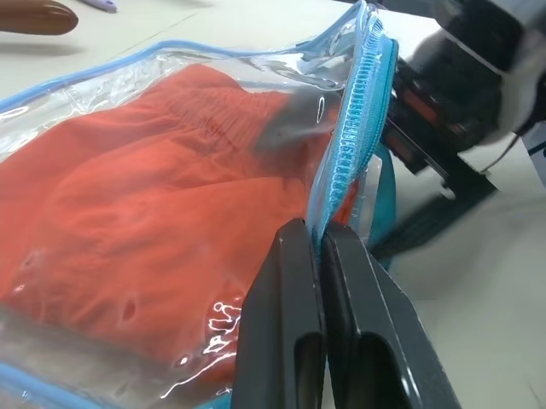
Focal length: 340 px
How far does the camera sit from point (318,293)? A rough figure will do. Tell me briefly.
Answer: 6 cm, roughly.
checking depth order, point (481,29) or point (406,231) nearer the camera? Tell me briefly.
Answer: I'd say point (481,29).
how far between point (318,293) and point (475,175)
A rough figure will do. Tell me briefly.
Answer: Around 14 cm, point to point.
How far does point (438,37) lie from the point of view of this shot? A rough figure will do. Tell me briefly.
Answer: Roughly 15 cm from the viewpoint.
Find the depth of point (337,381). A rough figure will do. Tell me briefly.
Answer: I'd say 6 cm.
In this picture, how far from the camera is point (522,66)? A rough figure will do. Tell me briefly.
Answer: Roughly 14 cm from the viewpoint.
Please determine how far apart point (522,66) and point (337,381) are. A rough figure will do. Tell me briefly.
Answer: About 16 cm, straight-line.
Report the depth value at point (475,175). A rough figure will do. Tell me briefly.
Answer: It's 16 cm away.
